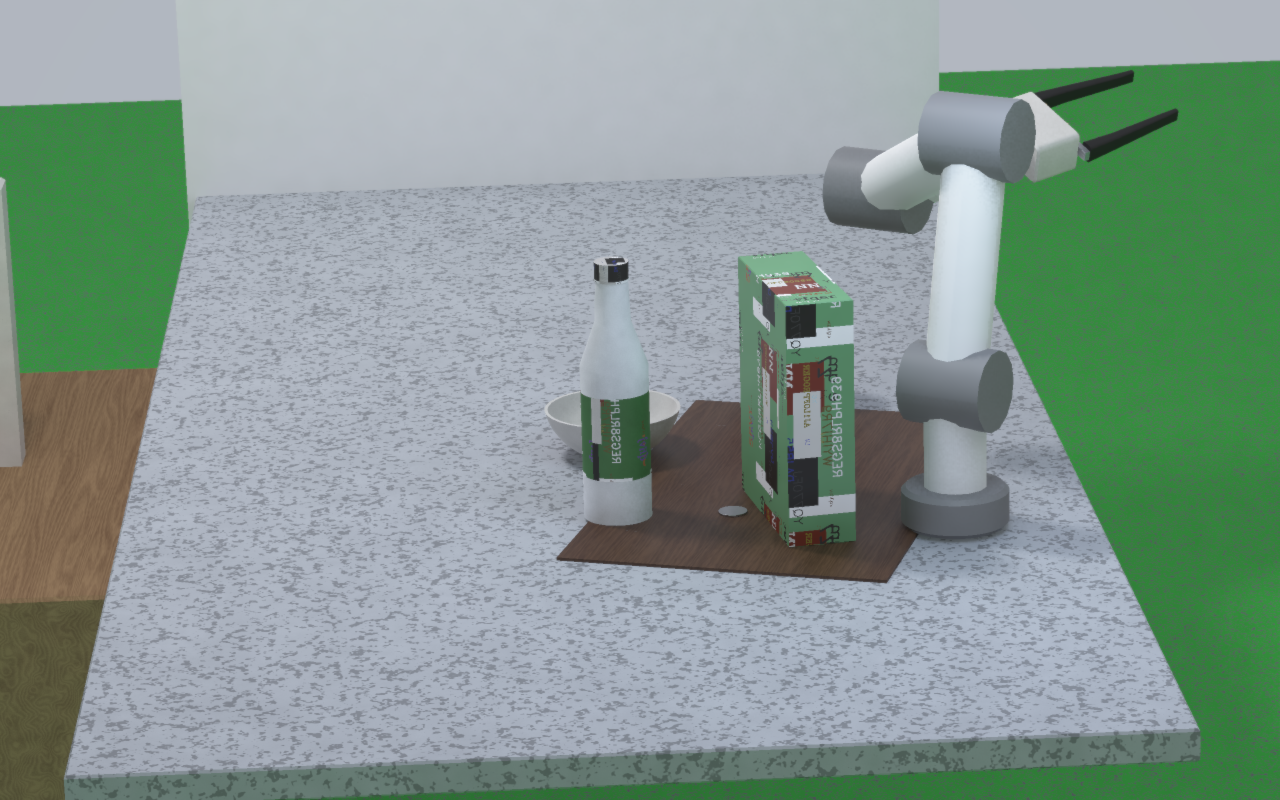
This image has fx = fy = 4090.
The straight-line distance between the surface at (731, 370) and the coin @ (732, 511) is 0.45m.
Judging by eye, the box @ (797, 398) is 3.46m from the camera.
The distance from the camera to the surface at (1021, 175) is 3.49m.
